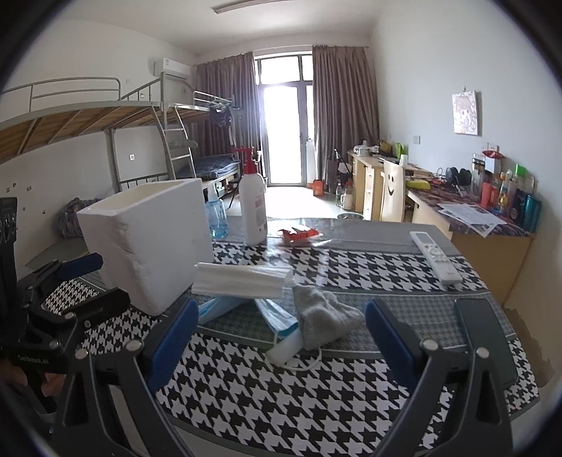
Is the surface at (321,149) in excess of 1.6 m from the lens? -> Yes
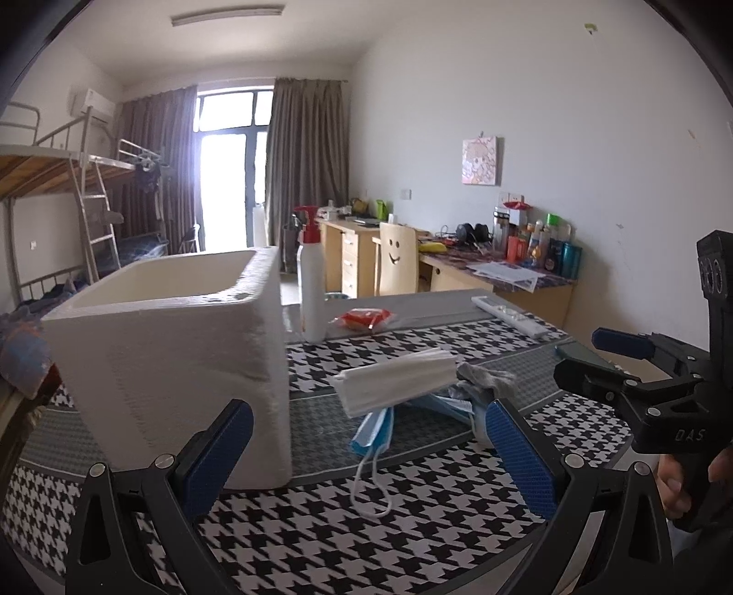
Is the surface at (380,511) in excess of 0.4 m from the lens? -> No
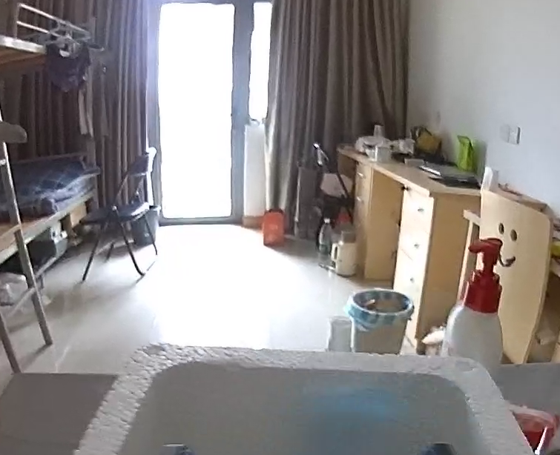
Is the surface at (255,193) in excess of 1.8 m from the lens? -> Yes
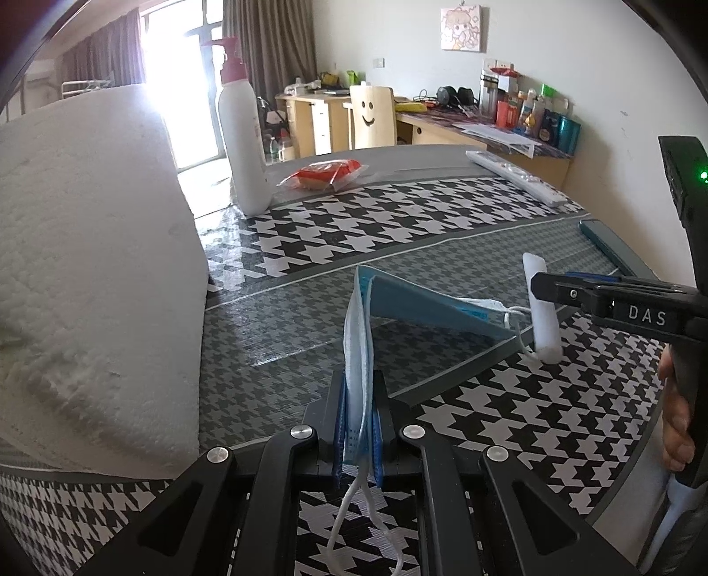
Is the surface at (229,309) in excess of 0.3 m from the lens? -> No
